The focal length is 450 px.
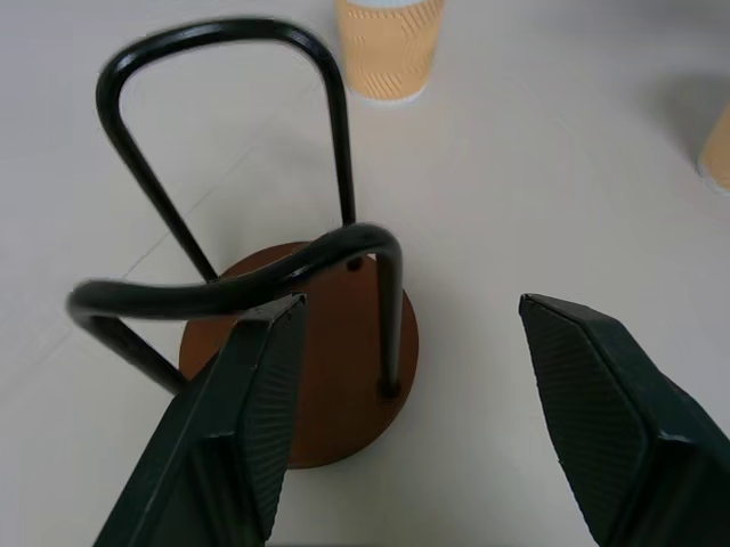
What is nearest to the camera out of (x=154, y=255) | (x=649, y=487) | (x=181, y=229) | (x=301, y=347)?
(x=649, y=487)

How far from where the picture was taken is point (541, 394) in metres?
0.09

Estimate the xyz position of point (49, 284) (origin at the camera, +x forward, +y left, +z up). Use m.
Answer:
(0.240, 0.171, -0.005)

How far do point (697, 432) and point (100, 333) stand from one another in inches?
4.47

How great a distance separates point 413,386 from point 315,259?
13.4 centimetres

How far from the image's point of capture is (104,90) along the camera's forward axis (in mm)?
113

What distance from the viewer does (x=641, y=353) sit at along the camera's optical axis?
70 mm

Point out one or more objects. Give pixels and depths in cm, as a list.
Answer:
- cup (389, 45): 25.7 cm

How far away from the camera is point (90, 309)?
0.09 meters

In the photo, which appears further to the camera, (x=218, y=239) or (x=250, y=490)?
(x=218, y=239)

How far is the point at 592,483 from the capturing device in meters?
0.07

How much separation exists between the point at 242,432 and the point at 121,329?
6.2 cm

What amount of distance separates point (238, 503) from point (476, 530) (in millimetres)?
126

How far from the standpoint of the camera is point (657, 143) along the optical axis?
0.894 feet

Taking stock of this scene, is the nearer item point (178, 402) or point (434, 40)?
point (178, 402)

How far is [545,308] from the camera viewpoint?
0.298 feet

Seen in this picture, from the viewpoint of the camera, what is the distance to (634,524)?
0.06m

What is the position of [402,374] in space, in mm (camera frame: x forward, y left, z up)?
(193, -16, -43)
